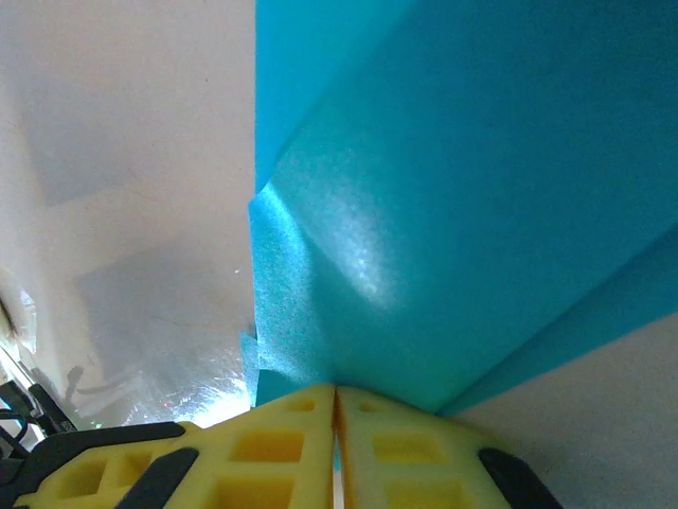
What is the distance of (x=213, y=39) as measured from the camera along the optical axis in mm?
75

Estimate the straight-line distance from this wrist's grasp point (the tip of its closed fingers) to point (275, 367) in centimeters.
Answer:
2.0

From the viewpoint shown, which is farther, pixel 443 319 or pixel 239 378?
pixel 239 378

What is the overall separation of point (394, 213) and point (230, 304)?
2.40 inches

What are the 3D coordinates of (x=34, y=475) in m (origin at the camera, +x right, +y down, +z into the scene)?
(-0.077, 0.056, 0.106)

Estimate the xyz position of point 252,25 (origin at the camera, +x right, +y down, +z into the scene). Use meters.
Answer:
(-0.014, -0.037, 0.068)

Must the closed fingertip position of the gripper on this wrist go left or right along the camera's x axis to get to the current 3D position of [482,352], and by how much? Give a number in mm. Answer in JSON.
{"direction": "right", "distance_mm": 21}

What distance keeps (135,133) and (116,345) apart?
0.416ft

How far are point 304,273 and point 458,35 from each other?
49 millimetres

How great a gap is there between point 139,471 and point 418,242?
4.07 inches

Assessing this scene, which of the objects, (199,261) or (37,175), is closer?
(199,261)

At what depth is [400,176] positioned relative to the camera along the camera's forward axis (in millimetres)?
61

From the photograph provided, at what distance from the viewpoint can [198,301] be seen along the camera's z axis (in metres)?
0.120

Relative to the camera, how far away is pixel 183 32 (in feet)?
0.258

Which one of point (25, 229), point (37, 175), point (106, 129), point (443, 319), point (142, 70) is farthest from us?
point (25, 229)

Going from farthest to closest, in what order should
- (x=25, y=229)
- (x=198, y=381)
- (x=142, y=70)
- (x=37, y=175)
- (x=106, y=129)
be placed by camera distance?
(x=25, y=229), (x=37, y=175), (x=198, y=381), (x=106, y=129), (x=142, y=70)

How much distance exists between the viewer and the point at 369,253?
0.071 metres

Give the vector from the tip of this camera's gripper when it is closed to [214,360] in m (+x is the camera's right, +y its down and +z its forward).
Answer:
(-0.039, -0.001, 0.035)

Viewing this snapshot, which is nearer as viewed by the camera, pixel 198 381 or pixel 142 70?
pixel 142 70

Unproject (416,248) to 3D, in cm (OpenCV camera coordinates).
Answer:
(1.2, -0.1, 6.5)

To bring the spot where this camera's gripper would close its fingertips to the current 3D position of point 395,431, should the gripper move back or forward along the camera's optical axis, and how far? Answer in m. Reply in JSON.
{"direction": "back", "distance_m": 0.023}

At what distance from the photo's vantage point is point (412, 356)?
0.245 ft

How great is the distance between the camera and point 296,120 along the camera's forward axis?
0.228 ft

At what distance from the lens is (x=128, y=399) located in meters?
0.219

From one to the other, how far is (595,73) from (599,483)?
2.24 inches

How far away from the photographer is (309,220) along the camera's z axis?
7.6 centimetres

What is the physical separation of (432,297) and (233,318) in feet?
0.206
